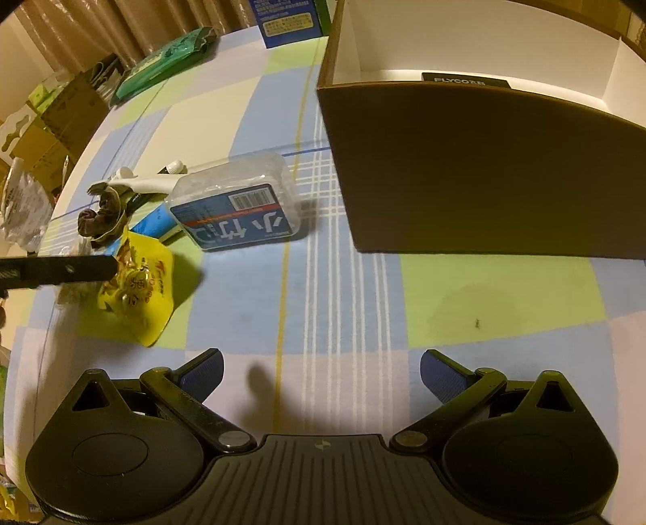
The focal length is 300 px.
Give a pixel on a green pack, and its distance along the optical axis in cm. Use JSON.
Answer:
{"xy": [161, 65], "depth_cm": 38.3}

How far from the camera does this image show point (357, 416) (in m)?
0.152

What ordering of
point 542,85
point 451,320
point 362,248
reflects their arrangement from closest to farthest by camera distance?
point 451,320, point 362,248, point 542,85

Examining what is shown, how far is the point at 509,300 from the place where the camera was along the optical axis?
159 mm

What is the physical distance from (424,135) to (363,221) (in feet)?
0.217

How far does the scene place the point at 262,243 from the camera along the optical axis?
8.40 inches

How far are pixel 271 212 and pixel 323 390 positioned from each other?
111mm

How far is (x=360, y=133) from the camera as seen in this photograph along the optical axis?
104 millimetres

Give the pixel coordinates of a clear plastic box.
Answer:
[238, 210]

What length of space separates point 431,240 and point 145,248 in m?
0.191

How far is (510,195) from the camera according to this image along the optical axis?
0.120 metres

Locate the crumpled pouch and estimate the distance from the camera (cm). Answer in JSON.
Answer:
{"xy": [141, 290], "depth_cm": 19.2}

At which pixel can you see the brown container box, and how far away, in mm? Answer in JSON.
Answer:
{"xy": [484, 169], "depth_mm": 110}

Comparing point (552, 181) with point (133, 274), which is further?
point (133, 274)

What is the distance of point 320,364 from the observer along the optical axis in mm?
169

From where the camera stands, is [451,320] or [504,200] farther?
[451,320]

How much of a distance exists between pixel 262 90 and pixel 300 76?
0.049 meters

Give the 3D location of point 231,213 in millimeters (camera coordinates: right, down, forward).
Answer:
(-57, -43, 184)

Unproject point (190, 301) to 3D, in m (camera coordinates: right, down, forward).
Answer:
(-0.095, 0.015, 0.206)

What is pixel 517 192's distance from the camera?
0.383 feet

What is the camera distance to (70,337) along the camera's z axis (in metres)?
0.220
